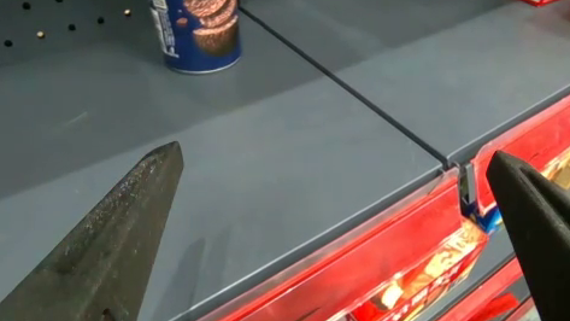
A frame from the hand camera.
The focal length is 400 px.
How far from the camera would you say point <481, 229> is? Around 56.3 centimeters
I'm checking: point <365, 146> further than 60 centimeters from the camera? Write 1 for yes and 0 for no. 0
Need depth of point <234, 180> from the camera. Around 23.6 centimeters
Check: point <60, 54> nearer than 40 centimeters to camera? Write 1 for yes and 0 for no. 1
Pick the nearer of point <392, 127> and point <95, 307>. Point <95, 307>
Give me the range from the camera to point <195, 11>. Around 29.6 centimeters
